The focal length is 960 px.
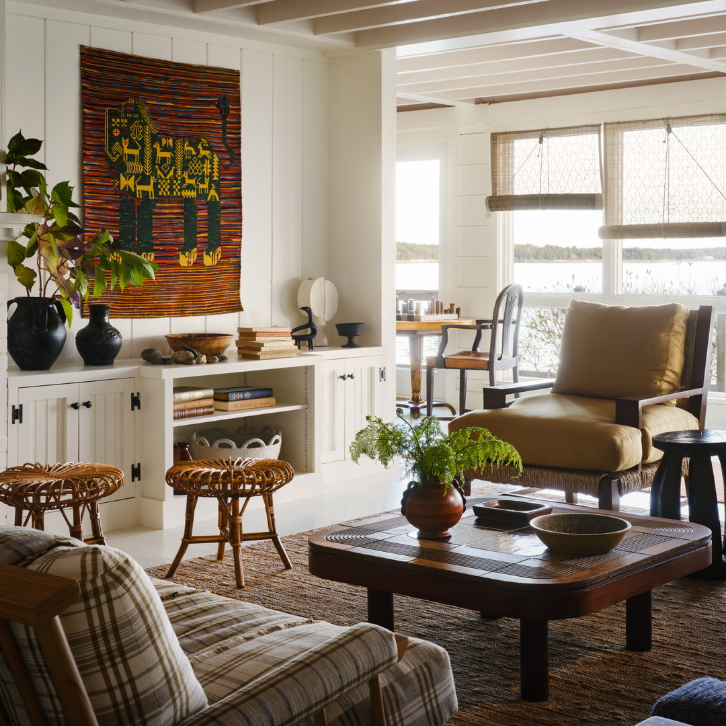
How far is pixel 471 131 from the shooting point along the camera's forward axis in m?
8.03

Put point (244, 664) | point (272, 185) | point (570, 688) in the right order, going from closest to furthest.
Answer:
point (244, 664), point (570, 688), point (272, 185)

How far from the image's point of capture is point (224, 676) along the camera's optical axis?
1.68m

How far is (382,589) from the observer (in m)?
2.64

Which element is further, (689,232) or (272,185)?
(689,232)

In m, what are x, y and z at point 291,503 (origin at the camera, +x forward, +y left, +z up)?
(5.03, 0.38, -0.74)

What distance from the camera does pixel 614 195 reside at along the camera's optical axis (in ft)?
23.9

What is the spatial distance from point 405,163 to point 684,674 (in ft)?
21.2

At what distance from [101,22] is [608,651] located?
12.3 feet

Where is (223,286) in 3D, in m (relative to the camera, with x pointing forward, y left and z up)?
(5.34, 0.78, 0.43)

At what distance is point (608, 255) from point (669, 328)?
317cm

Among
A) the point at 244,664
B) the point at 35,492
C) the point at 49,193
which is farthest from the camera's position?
the point at 49,193

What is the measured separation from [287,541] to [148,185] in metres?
2.02

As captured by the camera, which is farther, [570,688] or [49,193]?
[49,193]

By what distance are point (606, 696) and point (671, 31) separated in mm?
4193

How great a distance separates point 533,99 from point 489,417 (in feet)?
13.7

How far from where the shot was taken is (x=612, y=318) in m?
4.53

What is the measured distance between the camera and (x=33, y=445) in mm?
4152

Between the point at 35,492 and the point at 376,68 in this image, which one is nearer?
the point at 35,492

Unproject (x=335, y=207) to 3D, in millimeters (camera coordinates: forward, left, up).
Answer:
(5914, 168, 961)

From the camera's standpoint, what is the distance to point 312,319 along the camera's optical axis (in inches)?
221

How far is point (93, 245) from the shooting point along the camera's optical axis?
4289 millimetres

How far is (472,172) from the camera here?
806 cm
